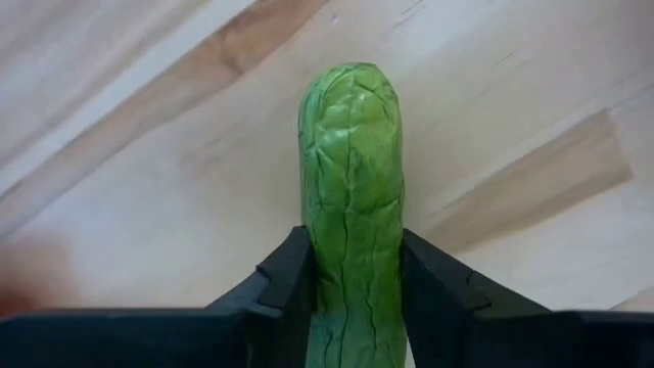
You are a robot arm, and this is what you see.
The spot at pixel (71, 196) is further than the green cucumber near (351, 154) by how much in inches? Tell me briefly.
=> Close to 1.5 inches.
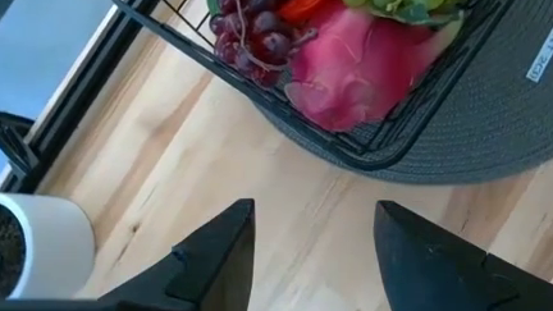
The spot at pixel (220, 195) is further than the pink dragon fruit near (365, 60) by how much in inches? Tell me briefly.
=> Close to 4.1 inches.
